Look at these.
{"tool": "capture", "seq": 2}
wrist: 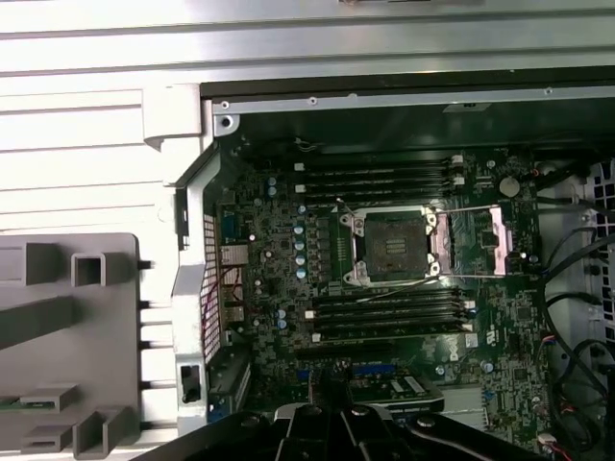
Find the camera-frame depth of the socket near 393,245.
0.362 metres

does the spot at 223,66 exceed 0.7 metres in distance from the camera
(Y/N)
N

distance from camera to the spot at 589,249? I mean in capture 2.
0.309 metres

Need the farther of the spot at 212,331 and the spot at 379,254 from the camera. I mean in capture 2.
The spot at 379,254

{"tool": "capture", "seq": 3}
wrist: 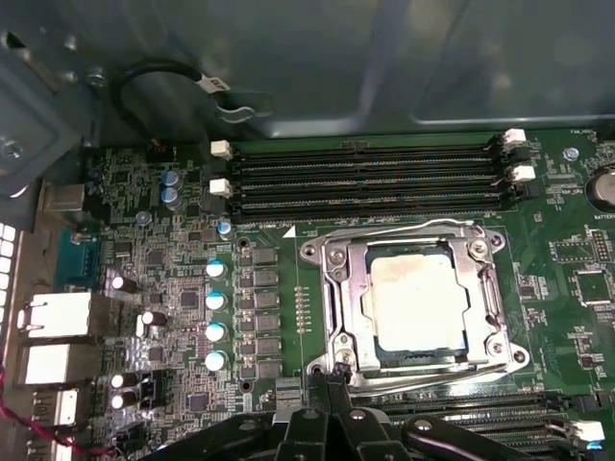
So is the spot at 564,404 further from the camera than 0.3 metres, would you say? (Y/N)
N

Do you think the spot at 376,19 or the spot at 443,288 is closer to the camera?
The spot at 376,19

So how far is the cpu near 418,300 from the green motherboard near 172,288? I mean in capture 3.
0.117 metres

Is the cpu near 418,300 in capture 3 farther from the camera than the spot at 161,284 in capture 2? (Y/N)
N

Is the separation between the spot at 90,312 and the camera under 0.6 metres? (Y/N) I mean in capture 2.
Y

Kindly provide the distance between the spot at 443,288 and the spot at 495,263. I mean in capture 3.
0.034 metres

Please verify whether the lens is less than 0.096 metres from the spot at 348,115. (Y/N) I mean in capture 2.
N

